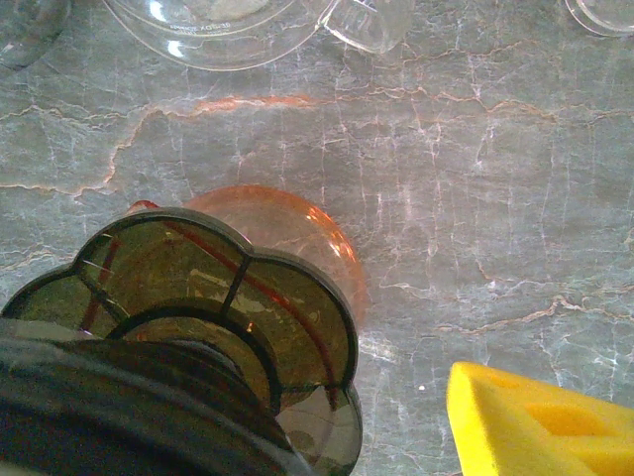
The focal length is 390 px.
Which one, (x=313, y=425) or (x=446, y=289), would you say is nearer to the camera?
(x=313, y=425)

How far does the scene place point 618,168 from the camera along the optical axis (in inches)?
7.03

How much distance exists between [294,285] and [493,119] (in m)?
0.134

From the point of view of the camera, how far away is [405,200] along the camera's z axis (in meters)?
0.183

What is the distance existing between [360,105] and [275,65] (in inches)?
1.64

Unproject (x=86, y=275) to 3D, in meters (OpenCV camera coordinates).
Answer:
(-0.057, 0.010, 0.093)

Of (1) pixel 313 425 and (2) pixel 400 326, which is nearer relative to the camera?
(1) pixel 313 425

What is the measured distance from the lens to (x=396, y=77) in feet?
0.567

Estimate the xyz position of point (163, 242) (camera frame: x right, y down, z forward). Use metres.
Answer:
(-0.038, 0.002, 0.092)

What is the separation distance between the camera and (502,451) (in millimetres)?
67

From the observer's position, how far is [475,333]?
0.195 meters

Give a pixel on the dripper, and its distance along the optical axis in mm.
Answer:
[198,297], 94 mm

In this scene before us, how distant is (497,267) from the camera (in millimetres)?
188

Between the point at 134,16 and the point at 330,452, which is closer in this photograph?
the point at 330,452

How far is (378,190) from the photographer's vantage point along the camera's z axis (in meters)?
0.182

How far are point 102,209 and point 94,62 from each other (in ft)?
0.219

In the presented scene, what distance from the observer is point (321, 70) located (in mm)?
173
